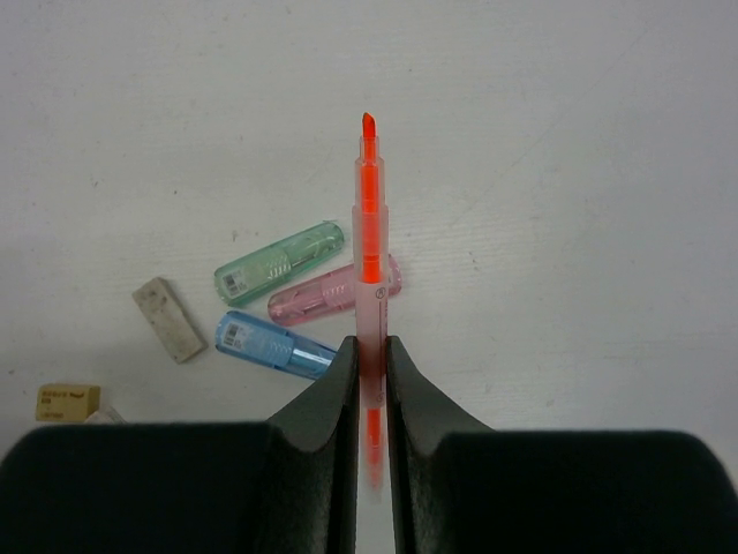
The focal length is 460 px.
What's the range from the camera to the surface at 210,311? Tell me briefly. Roughly 29.1 centimetres from the viewpoint.
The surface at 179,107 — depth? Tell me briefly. Around 30.2 centimetres.
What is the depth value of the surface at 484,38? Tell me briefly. Somewhere near 30.1 centimetres.
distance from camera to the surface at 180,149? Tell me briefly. Depth: 30.0 centimetres.
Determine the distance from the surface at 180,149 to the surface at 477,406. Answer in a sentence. They're about 25.6 centimetres apart.
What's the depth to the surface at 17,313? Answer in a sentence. It's 29.4 centimetres away.
